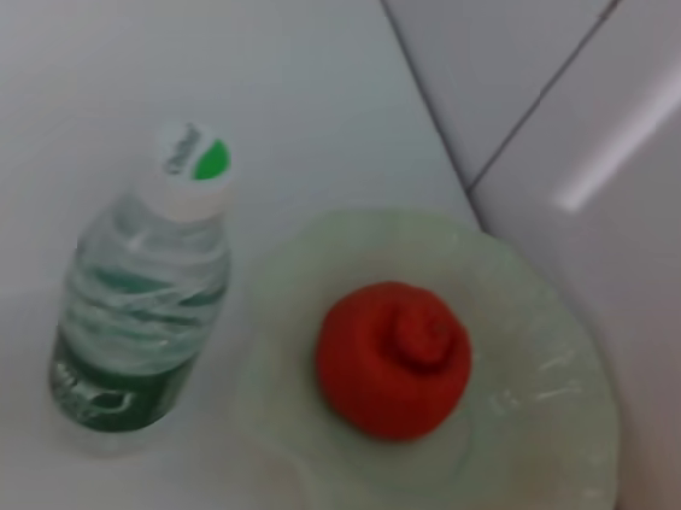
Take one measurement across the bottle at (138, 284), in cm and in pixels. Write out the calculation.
Actual span ≈ 5.6 cm
Edge pixels: (73, 256), (216, 318)
Apparent span = √((216 − 73)² + (318 − 256)²) = 156 px
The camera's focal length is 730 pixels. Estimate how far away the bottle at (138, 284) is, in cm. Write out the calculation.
Depth = focal length × actual span / apparent span = 730 × 5.6 / 156 = 26.2 cm
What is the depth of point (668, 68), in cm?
40.9
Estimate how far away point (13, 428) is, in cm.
32.8
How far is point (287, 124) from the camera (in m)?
0.52
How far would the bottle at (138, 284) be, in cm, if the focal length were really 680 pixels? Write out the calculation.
Depth = focal length × actual span / apparent span = 680 × 5.6 / 156 = 24.4 cm
